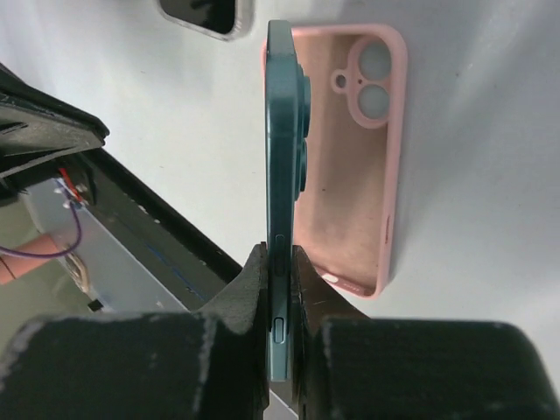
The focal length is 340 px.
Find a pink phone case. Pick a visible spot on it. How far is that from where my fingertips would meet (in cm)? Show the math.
Where the fingertips would meet: pixel (281, 250), depth ≈ 14.9 cm
Pink phone case: pixel (345, 209), depth ≈ 20.1 cm
Forward = object depth - fingertip depth = 20.1 - 14.9 = 5.2 cm
Right of the fingertips ≈ 3.7 cm
Down from the fingertips ≈ -1.8 cm
Distance = sqrt(forward^2 + right^2 + down^2) = sqrt(5.2^2 + 3.7^2 + (-1.8)^2) = 6.6 cm
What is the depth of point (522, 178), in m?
0.136
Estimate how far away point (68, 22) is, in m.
0.307
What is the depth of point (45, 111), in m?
0.174
